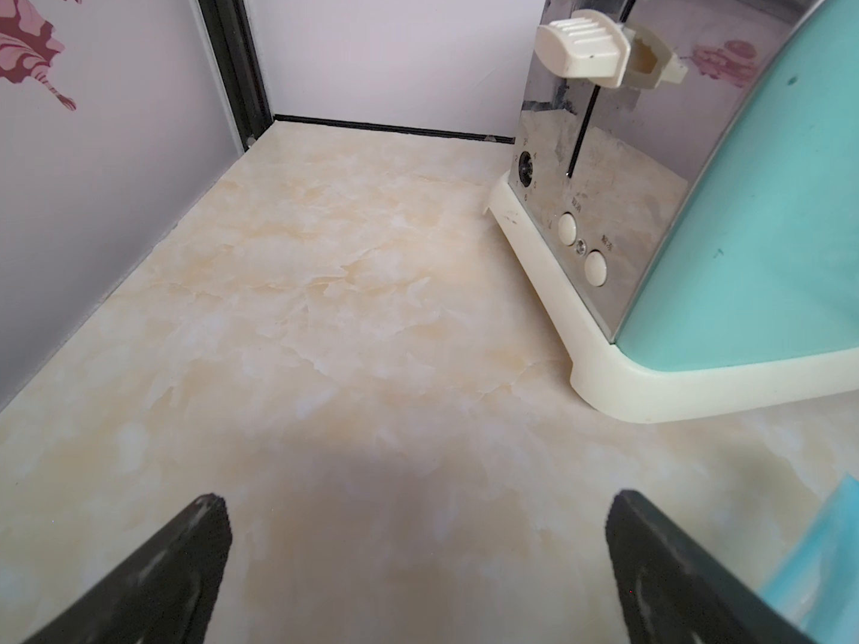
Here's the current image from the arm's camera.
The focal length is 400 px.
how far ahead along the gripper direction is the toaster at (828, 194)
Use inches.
2.2 in

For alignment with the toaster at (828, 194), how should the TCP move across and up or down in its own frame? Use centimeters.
right 12.3 cm, then up 5.9 cm

